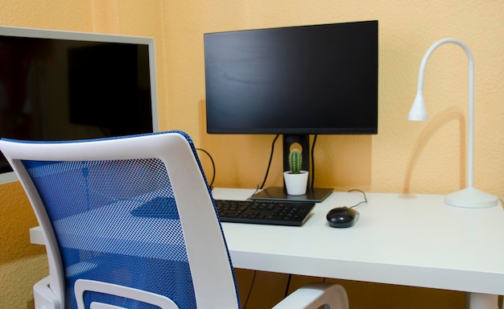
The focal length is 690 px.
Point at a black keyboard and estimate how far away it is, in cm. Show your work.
Location: (264, 212)
Edges: (217, 210), (309, 212)
Span in pixels = √((309 - 217)² + (212 - 210)²) = 92 px
True span ≈ 24.5 cm
Distance from the camera = focal length × true span / span in pixels = 690 × 24.5 / 92 = 183.8 cm
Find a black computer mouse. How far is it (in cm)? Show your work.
Location: (342, 217)
Edges: (326, 218), (358, 216)
Span in pixels = √((358 - 326)² + (218 - 216)²) = 32 px
True span ≈ 8.1 cm
Distance from the camera = focal length × true span / span in pixels = 690 × 8.1 / 32 = 174.7 cm
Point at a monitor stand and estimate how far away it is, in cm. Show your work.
Location: (286, 197)
Edges: (250, 196), (332, 191)
Span in pixels = √((332 - 250)² + (196 - 191)²) = 82 px
True span ≈ 24.9 cm
Distance from the camera = focal length × true span / span in pixels = 690 × 24.9 / 82 = 209.5 cm
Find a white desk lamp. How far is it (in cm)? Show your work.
Location: (421, 114)
Edges: (434, 43), (474, 208)
Span in pixels = √((474 - 434)² + (208 - 43)²) = 170 px
True span ≈ 46.7 cm
Distance from the camera = focal length × true span / span in pixels = 690 × 46.7 / 170 = 189.5 cm
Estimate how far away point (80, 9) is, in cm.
226.0
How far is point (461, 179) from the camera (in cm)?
207.7
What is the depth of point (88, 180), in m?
1.367
